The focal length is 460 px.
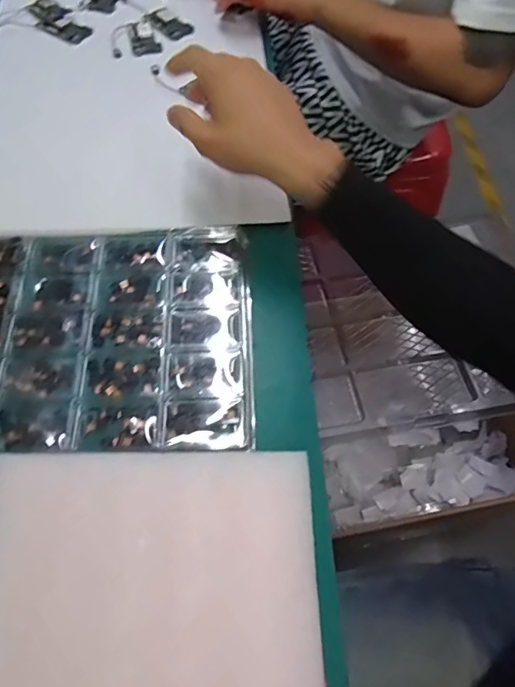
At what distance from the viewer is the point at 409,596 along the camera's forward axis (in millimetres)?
413

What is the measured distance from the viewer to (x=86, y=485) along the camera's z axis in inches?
12.57

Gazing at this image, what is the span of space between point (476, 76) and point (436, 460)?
25.22 inches

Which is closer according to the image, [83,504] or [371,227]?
[83,504]

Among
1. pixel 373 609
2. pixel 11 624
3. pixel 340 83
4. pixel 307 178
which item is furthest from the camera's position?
pixel 340 83

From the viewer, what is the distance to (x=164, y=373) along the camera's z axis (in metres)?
0.376

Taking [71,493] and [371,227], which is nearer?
[71,493]

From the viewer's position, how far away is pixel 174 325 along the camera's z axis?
0.400m

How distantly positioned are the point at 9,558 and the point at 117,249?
265mm

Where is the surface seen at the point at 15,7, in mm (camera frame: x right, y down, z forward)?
(-330, -459, 634)

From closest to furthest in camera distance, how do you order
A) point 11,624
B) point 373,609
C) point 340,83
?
point 11,624
point 373,609
point 340,83

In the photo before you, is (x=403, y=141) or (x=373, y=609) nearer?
(x=373, y=609)

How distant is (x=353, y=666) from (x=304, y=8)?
0.716 metres

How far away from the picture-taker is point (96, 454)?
328 millimetres

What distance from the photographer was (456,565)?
0.489m

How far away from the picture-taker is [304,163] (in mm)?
353

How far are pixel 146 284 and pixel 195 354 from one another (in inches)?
3.38

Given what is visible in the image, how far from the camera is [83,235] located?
1.466 ft

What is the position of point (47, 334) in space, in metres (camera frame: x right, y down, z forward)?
(-0.178, -0.007, 0.393)

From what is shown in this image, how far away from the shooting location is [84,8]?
2.098 ft

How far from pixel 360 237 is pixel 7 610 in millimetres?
357

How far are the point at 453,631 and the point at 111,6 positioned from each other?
84.1 cm

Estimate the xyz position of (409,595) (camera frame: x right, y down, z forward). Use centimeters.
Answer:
(13.5, 22.5, 41.4)
